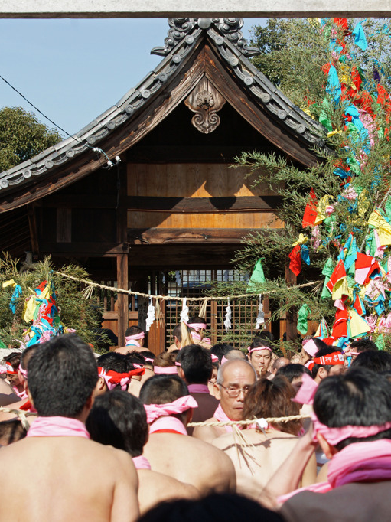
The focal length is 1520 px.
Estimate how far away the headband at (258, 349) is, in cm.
990.0
